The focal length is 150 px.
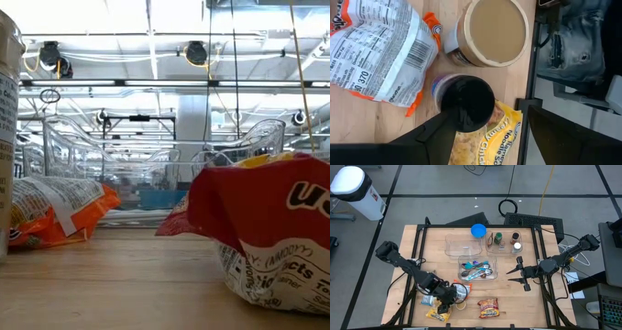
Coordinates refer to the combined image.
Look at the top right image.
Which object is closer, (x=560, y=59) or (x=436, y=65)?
(x=436, y=65)

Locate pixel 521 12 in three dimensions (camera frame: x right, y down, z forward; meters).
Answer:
(0.034, -0.054, 0.112)

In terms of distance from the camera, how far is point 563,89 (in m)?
0.793

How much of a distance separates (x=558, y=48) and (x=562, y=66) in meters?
0.073

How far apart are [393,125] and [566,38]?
0.653 metres

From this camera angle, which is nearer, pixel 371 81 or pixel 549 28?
pixel 371 81

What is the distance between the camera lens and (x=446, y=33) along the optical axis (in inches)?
7.95

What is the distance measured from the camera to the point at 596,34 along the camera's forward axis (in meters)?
0.547

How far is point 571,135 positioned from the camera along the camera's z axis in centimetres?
6.2

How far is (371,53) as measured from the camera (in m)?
0.132

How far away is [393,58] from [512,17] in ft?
0.370

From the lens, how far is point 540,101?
262 mm

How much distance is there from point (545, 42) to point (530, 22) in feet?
0.146

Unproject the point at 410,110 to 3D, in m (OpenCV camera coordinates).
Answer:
(-0.081, 0.031, 0.178)

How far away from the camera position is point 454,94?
110mm

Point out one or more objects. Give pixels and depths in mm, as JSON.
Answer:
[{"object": "yellow noodle packet", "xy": [494, 138], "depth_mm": 195}, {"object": "taller tan-lidded jar", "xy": [496, 29], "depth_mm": 106}, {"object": "orange-and-white snack packet", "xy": [376, 46], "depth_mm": 133}]

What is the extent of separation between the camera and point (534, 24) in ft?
0.817

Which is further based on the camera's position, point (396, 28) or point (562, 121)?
point (396, 28)
